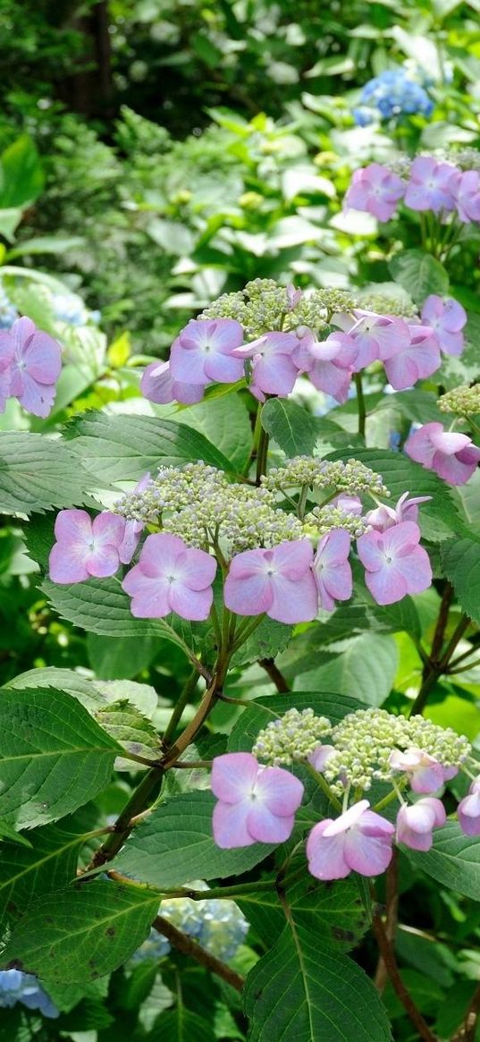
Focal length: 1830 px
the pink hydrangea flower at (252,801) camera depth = 0.56 meters
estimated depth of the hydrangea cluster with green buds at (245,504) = 0.62 meters
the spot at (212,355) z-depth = 0.68 meters
